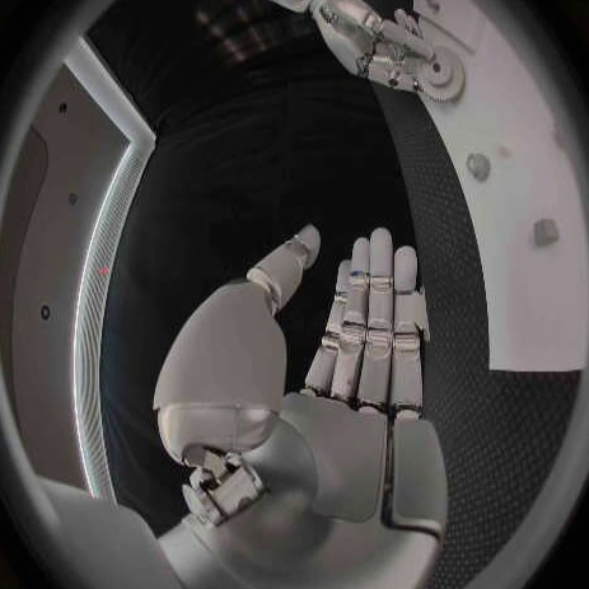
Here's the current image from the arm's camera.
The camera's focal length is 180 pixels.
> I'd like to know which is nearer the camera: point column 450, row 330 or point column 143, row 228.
Comparing point column 450, row 330 and point column 143, row 228, the smaller distance from the camera belongs to point column 450, row 330.
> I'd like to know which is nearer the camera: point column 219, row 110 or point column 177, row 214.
Comparing point column 219, row 110 and point column 177, row 214, the smaller distance from the camera belongs to point column 177, row 214.
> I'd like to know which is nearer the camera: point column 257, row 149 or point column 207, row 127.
Comparing point column 257, row 149 and point column 207, row 127, the smaller distance from the camera belongs to point column 257, row 149.
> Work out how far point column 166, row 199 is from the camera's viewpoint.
From where the picture was taken, point column 166, row 199 is about 89.8 centimeters away.
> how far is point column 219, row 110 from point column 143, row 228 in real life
The straight-line distance between point column 143, row 228 and point column 219, row 110 is 92.1 centimeters.
